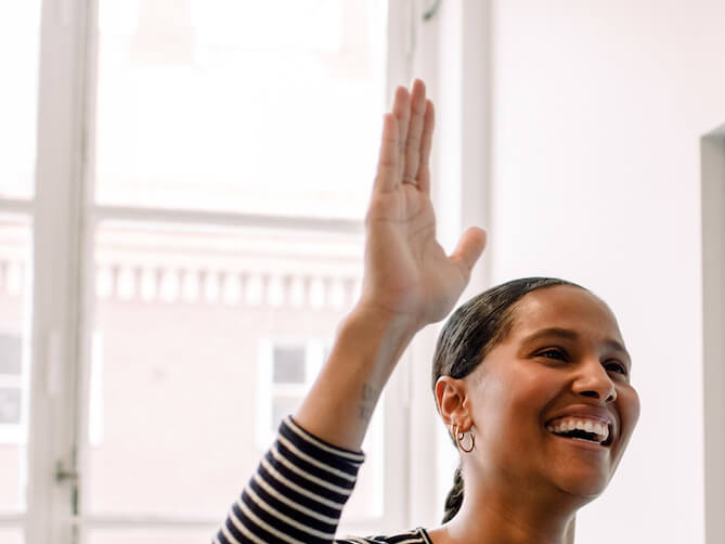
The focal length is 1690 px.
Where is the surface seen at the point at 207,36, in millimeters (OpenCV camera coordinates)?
(-427, -661, 4900)

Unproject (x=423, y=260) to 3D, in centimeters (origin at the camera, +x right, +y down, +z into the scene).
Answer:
(5, -1, 146)

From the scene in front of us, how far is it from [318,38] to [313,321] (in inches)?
32.7

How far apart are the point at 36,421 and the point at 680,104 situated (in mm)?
2129

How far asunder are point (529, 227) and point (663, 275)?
92cm

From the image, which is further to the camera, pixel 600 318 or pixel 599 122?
pixel 599 122

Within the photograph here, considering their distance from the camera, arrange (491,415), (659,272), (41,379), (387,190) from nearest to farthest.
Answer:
(387,190) → (491,415) → (659,272) → (41,379)

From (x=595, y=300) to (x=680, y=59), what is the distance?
1394 millimetres

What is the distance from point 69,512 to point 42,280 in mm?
620

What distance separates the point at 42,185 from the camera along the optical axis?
185 inches

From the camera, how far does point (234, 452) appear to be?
15.3 feet

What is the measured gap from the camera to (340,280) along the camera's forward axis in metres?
4.84

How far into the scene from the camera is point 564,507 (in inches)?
69.2

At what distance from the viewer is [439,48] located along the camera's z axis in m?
4.84

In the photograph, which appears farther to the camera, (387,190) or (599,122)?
(599,122)

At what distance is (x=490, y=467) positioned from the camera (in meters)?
1.79

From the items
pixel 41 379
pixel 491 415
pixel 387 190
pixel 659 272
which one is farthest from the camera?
pixel 41 379

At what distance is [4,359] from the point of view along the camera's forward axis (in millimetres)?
4629

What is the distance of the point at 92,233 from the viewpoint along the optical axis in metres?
4.70

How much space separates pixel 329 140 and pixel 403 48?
0.34m

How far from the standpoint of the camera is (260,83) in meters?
4.91

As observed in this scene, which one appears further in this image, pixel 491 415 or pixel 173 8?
pixel 173 8

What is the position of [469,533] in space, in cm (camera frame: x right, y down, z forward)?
(11, 27, 175)
